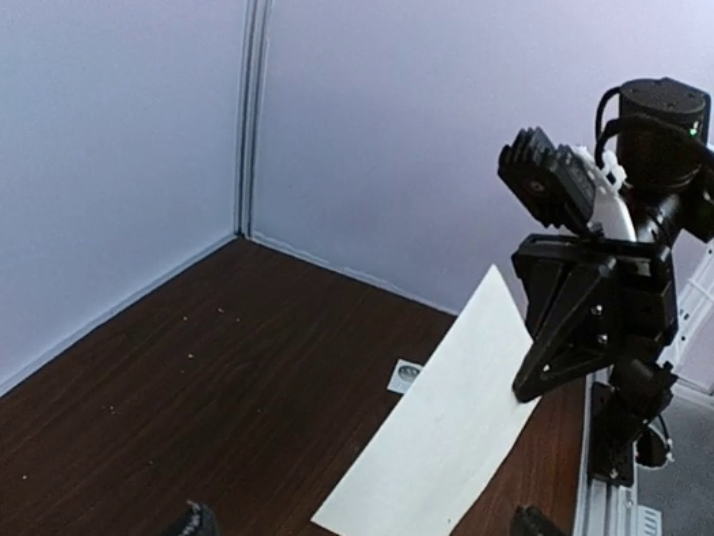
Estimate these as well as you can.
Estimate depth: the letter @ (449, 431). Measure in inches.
7.4 in
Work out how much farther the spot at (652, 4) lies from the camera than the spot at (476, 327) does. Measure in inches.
12.0 in
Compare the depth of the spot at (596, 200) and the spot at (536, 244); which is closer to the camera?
the spot at (596, 200)
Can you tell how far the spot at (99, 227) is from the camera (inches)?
24.0 in
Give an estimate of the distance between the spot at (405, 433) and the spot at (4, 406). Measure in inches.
22.0 in
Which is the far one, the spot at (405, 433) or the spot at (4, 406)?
the spot at (4, 406)
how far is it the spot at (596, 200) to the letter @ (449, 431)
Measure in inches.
5.6 in
